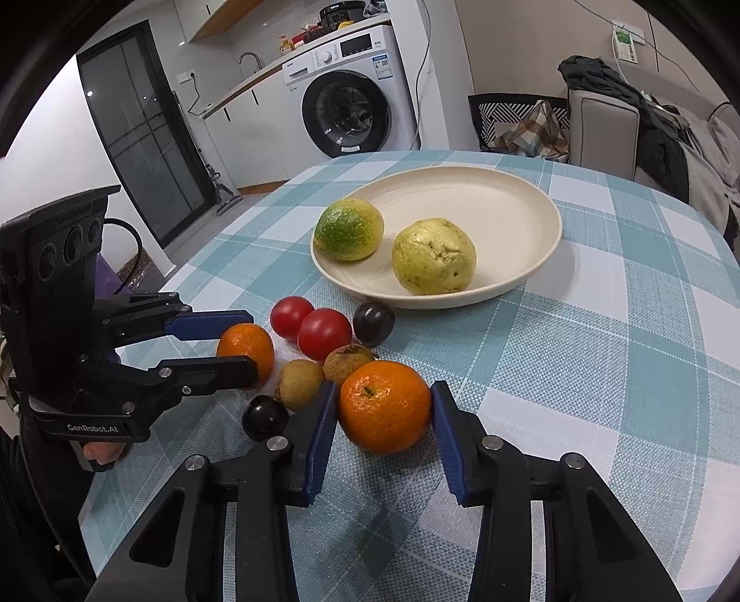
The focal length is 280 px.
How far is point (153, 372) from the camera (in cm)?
10.2
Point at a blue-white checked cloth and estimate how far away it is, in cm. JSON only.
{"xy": [625, 348], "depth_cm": 12.0}
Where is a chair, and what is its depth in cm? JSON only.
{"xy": [518, 121], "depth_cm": 106.8}
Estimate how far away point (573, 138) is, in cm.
68.7
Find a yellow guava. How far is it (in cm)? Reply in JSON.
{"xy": [434, 257], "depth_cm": 14.2}
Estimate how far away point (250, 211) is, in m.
0.400
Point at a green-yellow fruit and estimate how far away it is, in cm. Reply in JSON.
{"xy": [349, 229], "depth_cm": 19.3}
